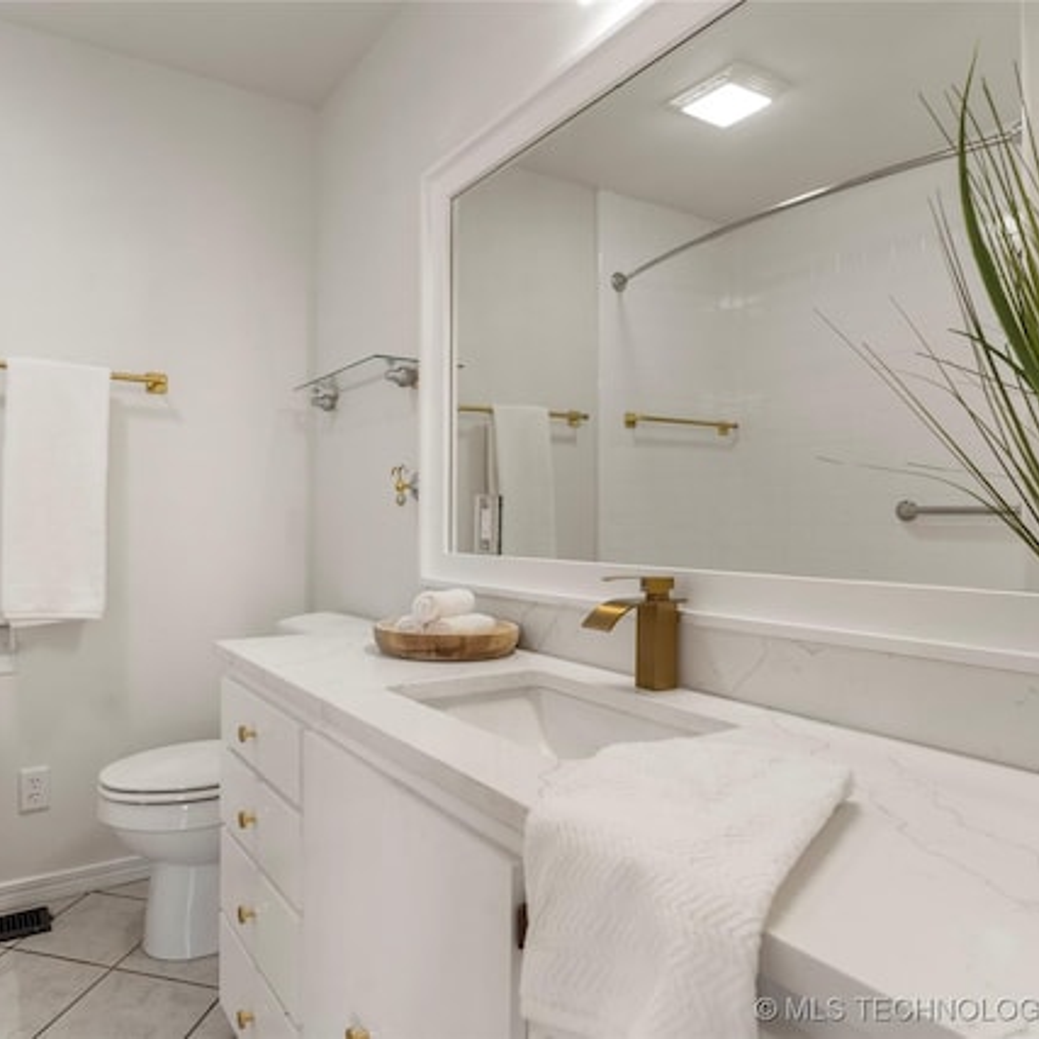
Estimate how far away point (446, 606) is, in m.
1.44
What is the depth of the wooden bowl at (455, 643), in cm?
138.5
